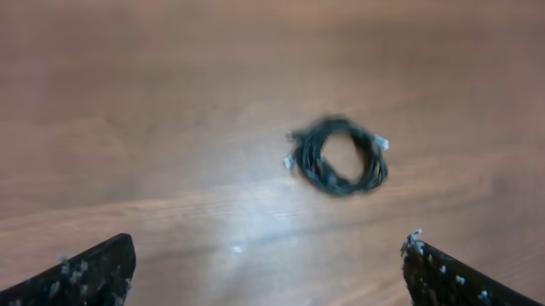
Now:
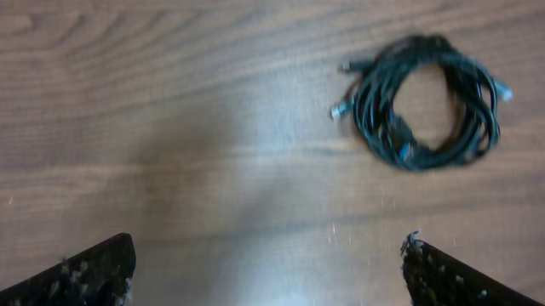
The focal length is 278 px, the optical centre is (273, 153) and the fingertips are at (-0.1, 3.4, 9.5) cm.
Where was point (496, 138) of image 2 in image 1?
[386, 171]
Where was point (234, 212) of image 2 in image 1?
[226, 228]
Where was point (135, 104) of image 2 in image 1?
[164, 164]
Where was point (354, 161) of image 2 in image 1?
[303, 192]
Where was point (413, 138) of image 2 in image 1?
[336, 172]
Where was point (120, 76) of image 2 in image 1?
[155, 147]
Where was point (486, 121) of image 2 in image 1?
[379, 162]
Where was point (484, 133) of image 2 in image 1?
[379, 169]
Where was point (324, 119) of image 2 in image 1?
[280, 166]
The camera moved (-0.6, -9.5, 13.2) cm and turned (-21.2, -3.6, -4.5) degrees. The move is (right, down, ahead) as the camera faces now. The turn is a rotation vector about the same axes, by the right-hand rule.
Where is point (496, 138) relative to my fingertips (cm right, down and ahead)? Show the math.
In image 1: (386, 171)
Lens distortion: small
Corrected for the turn = (386, 171) rotated by (21.2, 3.6, 4.5) degrees = (415, 75)
Parallax in x = 415 − 496 = -81 px
Pixels from centre = 415 − 273 = 142 px
Depth = (focal length × move right − pixels from centre × move ahead) / parallax = (278 × (-0.6) − 142 × 13.2) / (-81) = (-166.8 − 1874.4) / (-81) = -2041.2 / (-81) = 25.2 cm
Right of the camera ≈ 20.6 cm
Down from the camera ≈ -1.4 cm
Offset = (right, down, depth) − fingertips = (20.6, -1.4, 25.2) − (-0.1, 3.4, 9.5) = (20.7, -4.8, 15.7) cm
Would closing now pinch that exact spot? no
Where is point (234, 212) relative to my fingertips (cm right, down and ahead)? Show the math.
In image 1: (226, 228)
Lens distortion: small
Corrected for the turn = (226, 228) rotated by (21.2, 3.6, 4.5) degrees = (243, 120)
Parallax in y = 120 − 212 = -92 px
Pixels from centre = 120 − 153 = -33 px
Depth = (focal length × move down − pixels from centre × move ahead) / parallax = (278 × (-9.5) − (-33) × 13.2) / (-92) = (-2641 − (-435.6)) / (-92) = -2205.4 / (-92) = 24.0 cm
Right of the camera = (x − centre x) × depth / focal length = (234 − 273) × 24.0 / 278 = -3.4 cm
Down from the camera = (y − centre y) × depth / focal length = (212 − 153) × 24.0 / 278 = 5.1 cm
Offset = (right, down, depth) − fingertips = (-3.4, 5.1, 24.0) − (-0.1, 3.4, 9.5) = (-3.3, 1.7, 14.5) cm
Would closing now pinch that exact spot? no
